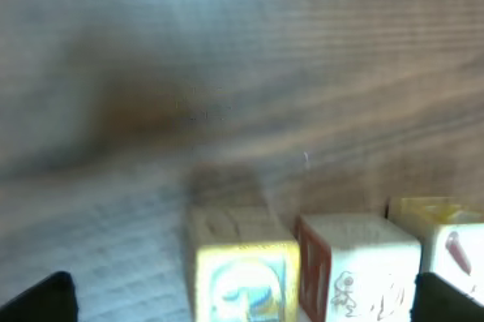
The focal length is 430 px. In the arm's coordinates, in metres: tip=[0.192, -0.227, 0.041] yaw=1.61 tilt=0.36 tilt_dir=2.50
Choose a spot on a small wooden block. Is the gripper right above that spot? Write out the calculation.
Small wooden block: pixel (247, 257)
Going straight down, the gripper lands at: (217, 256)
Gap right in the picture ≈ 0.009 m
Gap up in the picture ≈ -0.001 m
Picture right, in the arm's axes = (cos(yaw), sin(yaw)) = (cos(1.61), sin(1.61)) = (-0.039, 0.999)
Picture up, in the arm's axes = (-sin(yaw), cos(yaw)) = (-0.999, -0.039)
Move = gap right · picture right + gap up · picture up = 0.009 · (-0.039, 0.999) + (-0.001) · (-0.999, -0.039) = (0.001, 0.009) m
Goal = tip + move = (0.192, -0.227) + (0.001, 0.009) = (0.193, -0.218) m
Distance to move = √(0.001² + 0.009²) = 0.009 m
Lined up (within 0.02 m)? 0.009 < 0.02, so yes
